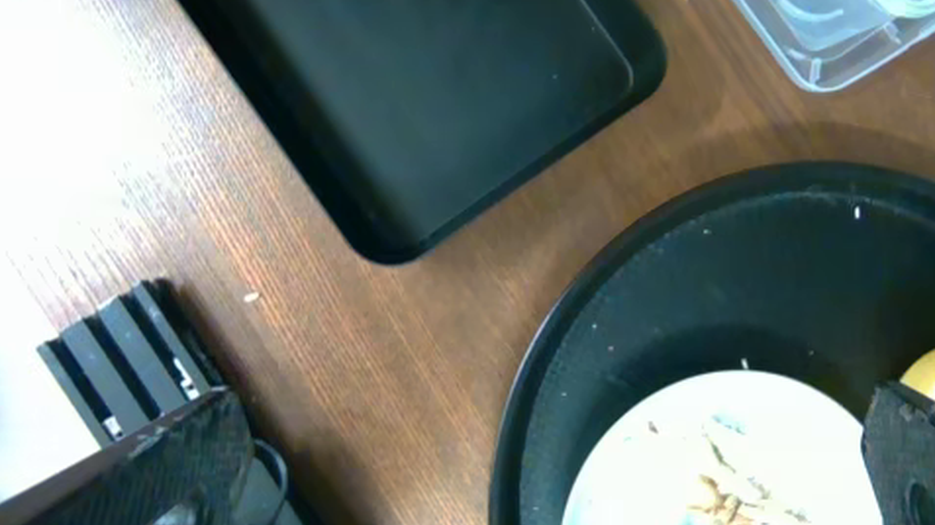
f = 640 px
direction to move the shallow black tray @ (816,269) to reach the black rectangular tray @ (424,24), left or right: left
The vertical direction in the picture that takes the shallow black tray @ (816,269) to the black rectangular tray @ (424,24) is up.
